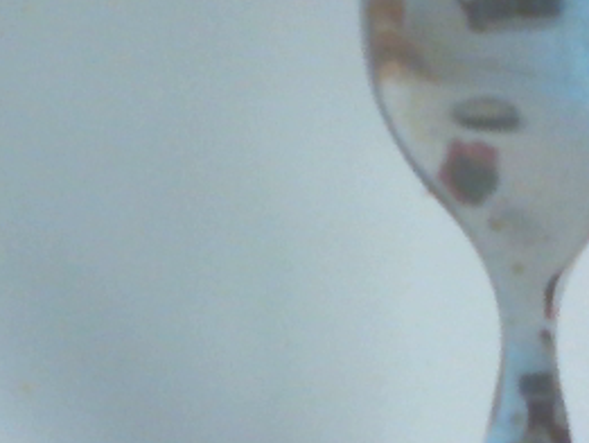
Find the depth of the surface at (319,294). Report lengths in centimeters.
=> I'd estimate 19.1 cm.
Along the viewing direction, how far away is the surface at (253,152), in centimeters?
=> I'd say 19.2 cm.
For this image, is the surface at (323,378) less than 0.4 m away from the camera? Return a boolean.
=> True
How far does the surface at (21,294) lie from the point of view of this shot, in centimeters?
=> Maybe 18.8 cm.
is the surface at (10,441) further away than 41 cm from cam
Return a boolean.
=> False
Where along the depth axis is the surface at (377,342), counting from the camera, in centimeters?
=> Roughly 19.1 cm from the viewpoint.
